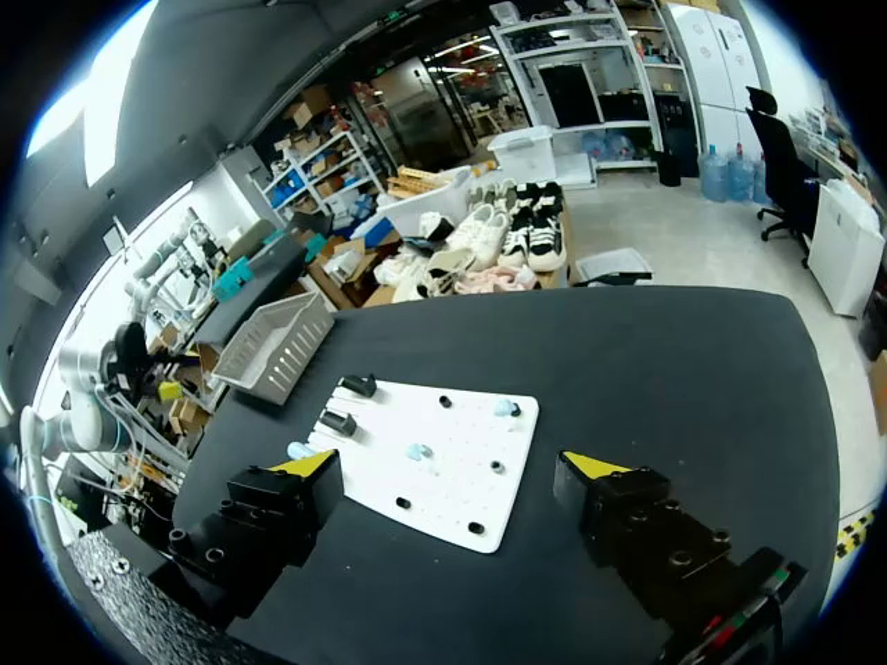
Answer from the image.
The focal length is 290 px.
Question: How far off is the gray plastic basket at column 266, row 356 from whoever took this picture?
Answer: 25.7 inches

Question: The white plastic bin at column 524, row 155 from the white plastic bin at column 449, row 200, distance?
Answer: 17.1 inches

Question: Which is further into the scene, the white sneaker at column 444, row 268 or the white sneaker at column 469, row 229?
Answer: the white sneaker at column 469, row 229

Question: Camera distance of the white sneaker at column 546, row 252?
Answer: 30.5 inches

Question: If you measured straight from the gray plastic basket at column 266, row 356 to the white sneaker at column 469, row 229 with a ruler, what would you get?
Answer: 29.8 inches

